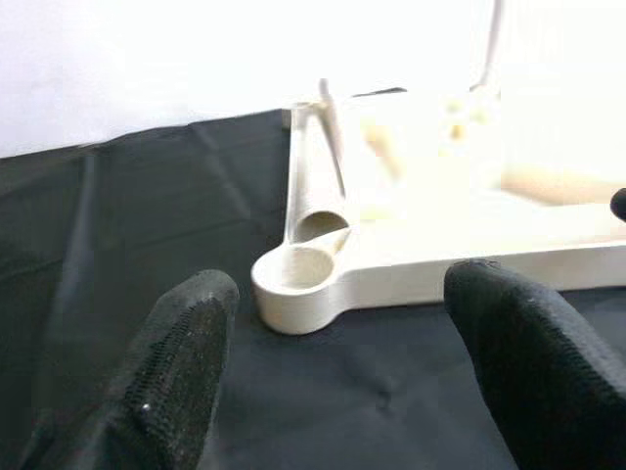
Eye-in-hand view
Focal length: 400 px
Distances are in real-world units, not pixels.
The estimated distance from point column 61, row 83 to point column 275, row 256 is 53.4 centimetres.
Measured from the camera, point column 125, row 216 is 44.2 centimetres away.
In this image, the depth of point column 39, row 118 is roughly 61.8 centimetres.
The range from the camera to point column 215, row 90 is 67.0 centimetres.
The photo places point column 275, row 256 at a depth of 28.1 centimetres.
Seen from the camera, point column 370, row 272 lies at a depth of 26.1 centimetres.
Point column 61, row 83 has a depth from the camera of 60.1 centimetres.
